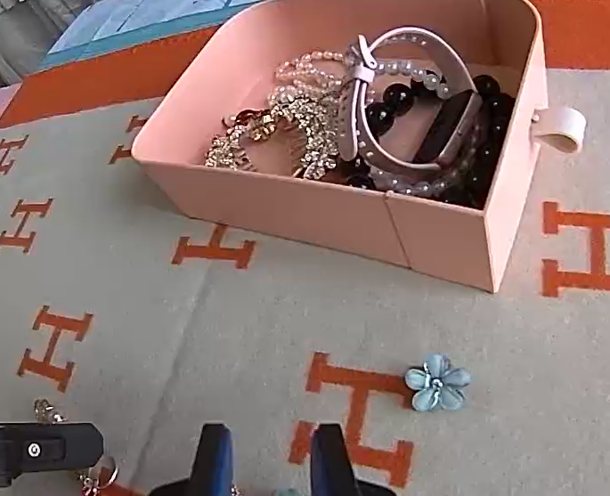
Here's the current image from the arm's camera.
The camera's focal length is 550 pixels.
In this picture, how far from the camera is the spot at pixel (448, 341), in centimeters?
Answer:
approx. 19.2 cm
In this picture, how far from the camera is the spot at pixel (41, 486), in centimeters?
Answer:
approx. 21.8 cm
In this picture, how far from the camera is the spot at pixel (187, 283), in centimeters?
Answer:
approx. 25.4 cm
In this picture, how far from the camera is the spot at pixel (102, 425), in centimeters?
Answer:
approx. 22.6 cm
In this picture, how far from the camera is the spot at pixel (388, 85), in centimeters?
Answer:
approx. 27.5 cm
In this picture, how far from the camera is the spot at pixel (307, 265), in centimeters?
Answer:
approx. 23.4 cm
